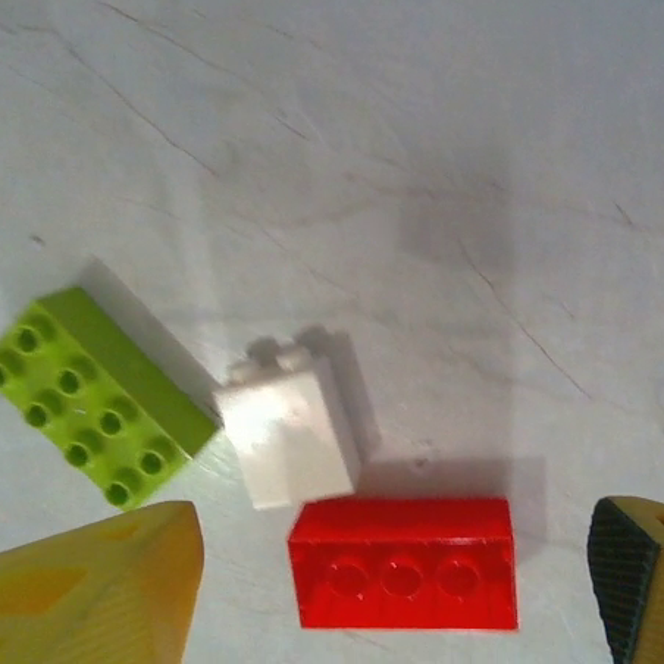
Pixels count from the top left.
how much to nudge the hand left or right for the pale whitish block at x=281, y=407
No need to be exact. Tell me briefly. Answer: Estimate: 0.03m left.
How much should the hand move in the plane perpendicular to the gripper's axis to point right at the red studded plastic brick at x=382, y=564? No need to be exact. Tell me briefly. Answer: 0.00m left and 0.07m down, roughly.
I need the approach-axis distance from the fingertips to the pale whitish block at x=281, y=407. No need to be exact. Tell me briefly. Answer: 0.07m ahead.
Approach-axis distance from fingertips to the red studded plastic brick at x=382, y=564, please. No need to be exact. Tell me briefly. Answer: Roughly 0.05m.
